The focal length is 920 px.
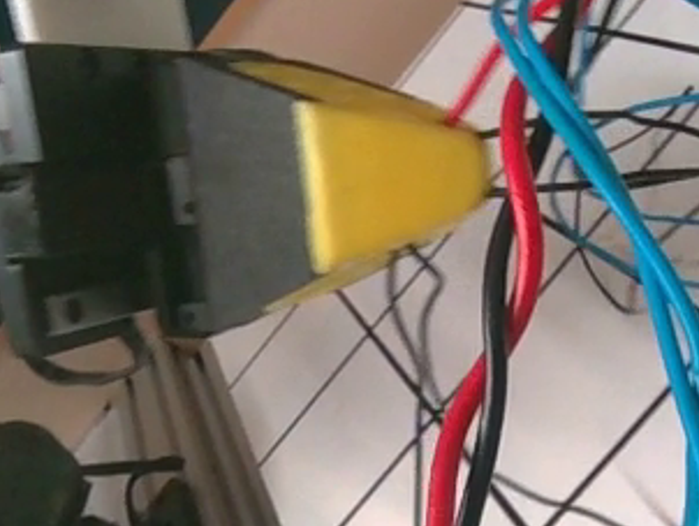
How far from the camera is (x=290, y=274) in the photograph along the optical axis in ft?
0.639

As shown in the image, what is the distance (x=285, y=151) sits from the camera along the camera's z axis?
0.190 metres

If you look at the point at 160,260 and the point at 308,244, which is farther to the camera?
the point at 160,260

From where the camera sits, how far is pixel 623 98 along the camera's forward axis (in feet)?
1.443

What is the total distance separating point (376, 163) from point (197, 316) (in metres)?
0.060

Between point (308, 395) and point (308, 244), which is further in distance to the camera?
point (308, 395)

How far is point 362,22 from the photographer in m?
0.729

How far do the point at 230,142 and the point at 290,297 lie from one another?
3.5 cm

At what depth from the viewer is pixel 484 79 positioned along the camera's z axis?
564 mm

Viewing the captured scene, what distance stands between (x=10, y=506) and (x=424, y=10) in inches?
19.52

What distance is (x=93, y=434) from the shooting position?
0.751 metres

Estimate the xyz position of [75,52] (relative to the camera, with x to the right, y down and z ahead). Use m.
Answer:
(-0.057, -0.043, 0.202)

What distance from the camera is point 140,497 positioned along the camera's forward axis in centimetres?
58.9

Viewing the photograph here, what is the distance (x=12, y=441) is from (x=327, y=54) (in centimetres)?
41.2

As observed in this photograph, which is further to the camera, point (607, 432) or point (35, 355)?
point (607, 432)

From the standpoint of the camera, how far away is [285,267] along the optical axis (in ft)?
0.642

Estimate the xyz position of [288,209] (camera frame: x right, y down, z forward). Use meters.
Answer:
(-0.012, -0.010, 0.192)
